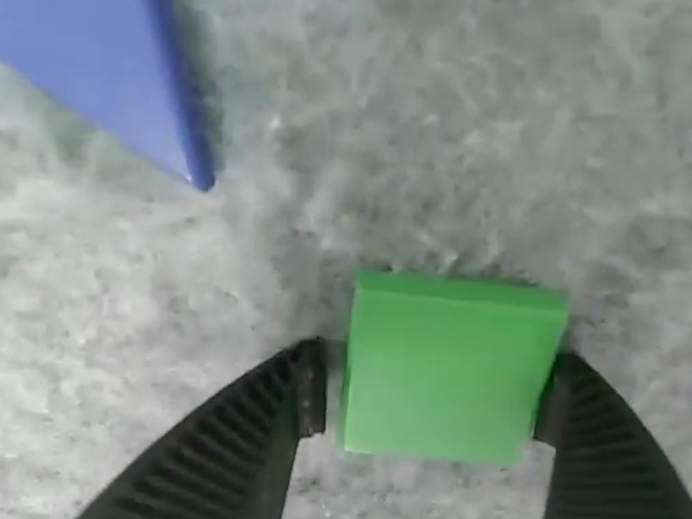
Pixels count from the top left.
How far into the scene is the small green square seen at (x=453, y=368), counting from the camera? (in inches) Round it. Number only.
4
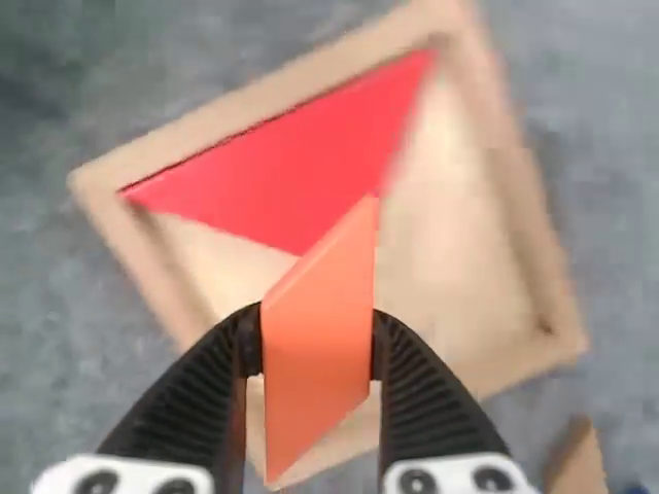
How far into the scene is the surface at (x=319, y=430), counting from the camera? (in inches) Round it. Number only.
5
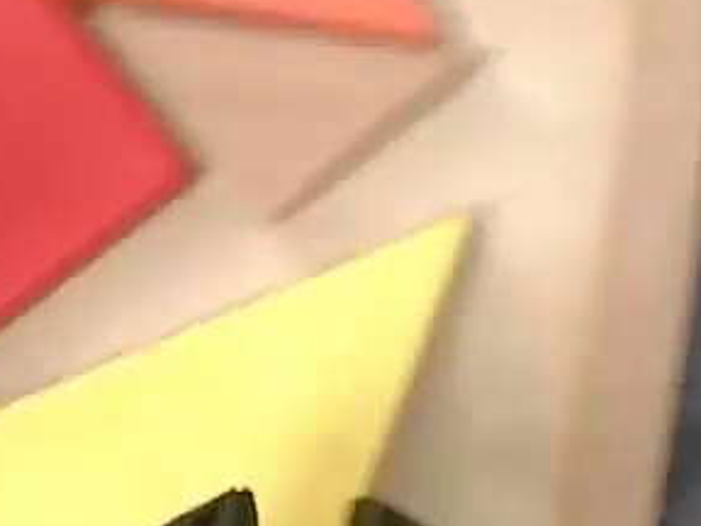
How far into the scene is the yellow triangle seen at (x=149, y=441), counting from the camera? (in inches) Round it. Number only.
6
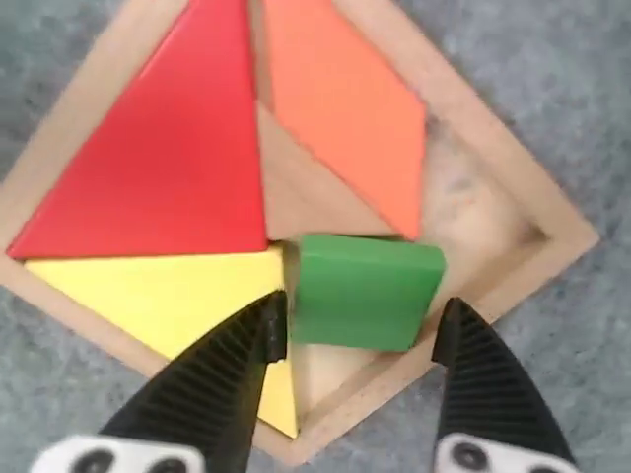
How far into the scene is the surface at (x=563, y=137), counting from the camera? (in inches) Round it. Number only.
5
